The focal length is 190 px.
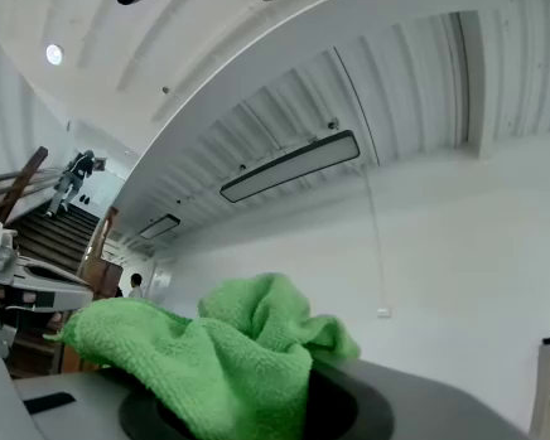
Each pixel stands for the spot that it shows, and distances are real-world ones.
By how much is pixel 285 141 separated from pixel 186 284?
222.1 centimetres

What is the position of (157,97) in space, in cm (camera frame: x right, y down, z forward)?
(-306.7, -344.8, 431.0)

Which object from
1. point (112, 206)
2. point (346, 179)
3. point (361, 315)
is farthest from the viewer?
point (112, 206)

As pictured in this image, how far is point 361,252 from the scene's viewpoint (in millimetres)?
1366

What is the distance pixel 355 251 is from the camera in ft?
4.59

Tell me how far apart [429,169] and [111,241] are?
18.518 feet

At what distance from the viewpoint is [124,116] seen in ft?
12.79

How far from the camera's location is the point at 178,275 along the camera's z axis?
2.66m

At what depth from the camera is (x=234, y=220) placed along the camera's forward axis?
254.3 cm

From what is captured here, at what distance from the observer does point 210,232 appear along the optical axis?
274.6 centimetres

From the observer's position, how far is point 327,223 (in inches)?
66.38

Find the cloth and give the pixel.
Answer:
(225, 376)

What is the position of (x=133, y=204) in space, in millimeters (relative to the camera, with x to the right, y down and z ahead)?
(-2213, -311, 2573)

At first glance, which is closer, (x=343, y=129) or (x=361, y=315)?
(x=361, y=315)

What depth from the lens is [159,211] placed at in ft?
8.91

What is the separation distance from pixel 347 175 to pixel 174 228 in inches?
113.25

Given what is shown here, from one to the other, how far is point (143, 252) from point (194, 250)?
7.186 ft

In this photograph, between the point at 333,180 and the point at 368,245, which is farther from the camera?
the point at 333,180
